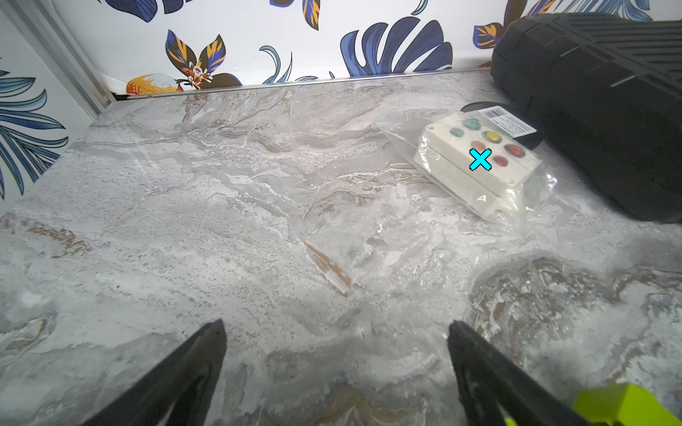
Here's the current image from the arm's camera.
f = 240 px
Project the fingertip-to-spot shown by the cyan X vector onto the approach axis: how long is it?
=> 12.2 centimeters.
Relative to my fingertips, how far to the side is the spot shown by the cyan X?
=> Right 11.5 centimeters.
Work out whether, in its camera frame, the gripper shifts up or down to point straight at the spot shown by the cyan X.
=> Up.
